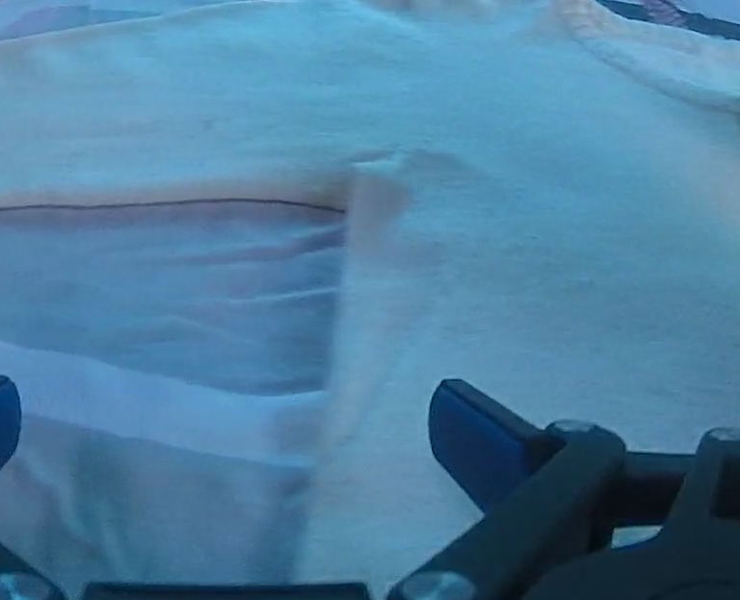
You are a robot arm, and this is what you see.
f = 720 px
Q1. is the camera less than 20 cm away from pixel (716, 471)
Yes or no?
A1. yes

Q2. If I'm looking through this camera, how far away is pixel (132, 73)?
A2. Close to 29.1 cm.

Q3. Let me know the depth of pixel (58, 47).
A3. 30.2 cm or so.

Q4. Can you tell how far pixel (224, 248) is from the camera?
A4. Approximately 23.2 cm.

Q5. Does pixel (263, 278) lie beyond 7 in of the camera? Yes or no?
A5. yes

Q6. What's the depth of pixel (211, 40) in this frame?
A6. Maybe 31.4 cm.

